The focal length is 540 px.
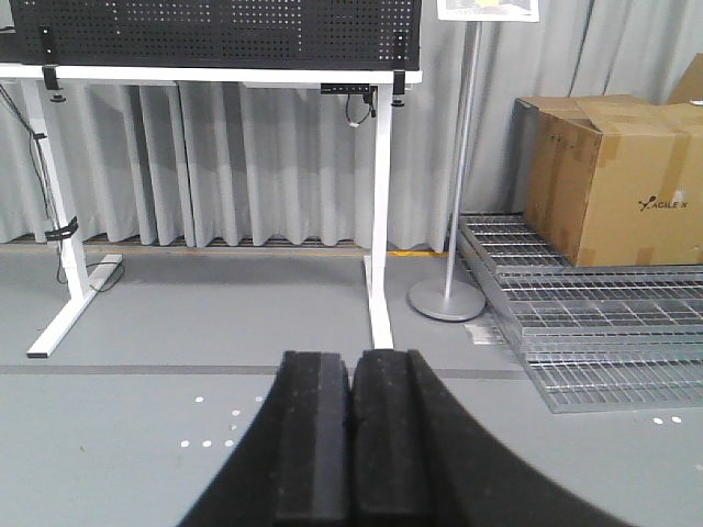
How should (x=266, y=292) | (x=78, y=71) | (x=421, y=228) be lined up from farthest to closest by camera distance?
(x=421, y=228), (x=266, y=292), (x=78, y=71)

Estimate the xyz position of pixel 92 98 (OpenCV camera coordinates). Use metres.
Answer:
(-0.986, -0.565, 2.089)

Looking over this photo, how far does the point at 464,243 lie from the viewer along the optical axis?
7.330 ft

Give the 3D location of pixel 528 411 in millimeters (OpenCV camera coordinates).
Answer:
(468, 438, 1455)

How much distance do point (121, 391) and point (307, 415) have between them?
1588 mm

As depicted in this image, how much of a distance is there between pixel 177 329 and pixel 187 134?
0.777 metres

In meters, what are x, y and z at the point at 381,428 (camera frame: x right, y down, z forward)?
(0.005, 0.032, 0.095)

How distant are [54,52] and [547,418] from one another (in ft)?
5.091

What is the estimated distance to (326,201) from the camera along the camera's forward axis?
2.287 m

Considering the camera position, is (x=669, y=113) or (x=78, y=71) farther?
(x=669, y=113)

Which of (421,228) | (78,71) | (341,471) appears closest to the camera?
(341,471)

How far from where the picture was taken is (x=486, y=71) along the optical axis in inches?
86.78

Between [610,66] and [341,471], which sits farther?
[610,66]

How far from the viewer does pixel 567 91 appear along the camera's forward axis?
2.265 metres

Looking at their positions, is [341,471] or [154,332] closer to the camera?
[341,471]

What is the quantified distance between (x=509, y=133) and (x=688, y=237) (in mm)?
823

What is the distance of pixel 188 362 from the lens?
1.627m

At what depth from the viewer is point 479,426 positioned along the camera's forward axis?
0.299 ft

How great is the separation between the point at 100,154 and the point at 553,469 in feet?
6.332

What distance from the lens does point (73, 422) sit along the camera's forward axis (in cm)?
140.2

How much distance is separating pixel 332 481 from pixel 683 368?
1.849 m

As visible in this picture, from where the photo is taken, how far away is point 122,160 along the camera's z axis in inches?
86.54

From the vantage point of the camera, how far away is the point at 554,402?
147.4 cm
